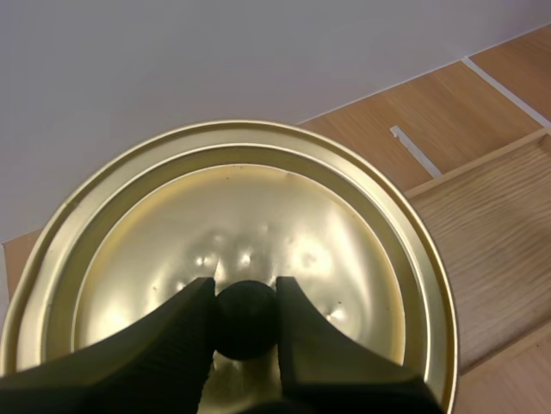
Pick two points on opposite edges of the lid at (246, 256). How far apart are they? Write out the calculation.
True size ≈ 16.9 cm
Edges: (38, 239), (444, 273)
Size in pixels = √((444 − 38)² + (273 − 239)²) = 407 px
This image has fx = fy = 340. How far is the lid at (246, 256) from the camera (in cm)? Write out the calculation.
Depth = focal length × true size / size in pixels = 340 × 16.9 / 407 = 14.1 cm
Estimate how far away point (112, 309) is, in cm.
14.1
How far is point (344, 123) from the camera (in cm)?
40.9
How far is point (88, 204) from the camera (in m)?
0.14
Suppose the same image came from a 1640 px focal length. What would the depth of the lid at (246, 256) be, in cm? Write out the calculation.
Depth = focal length × true size / size in pixels = 1640 × 16.9 / 407 = 68.1 cm
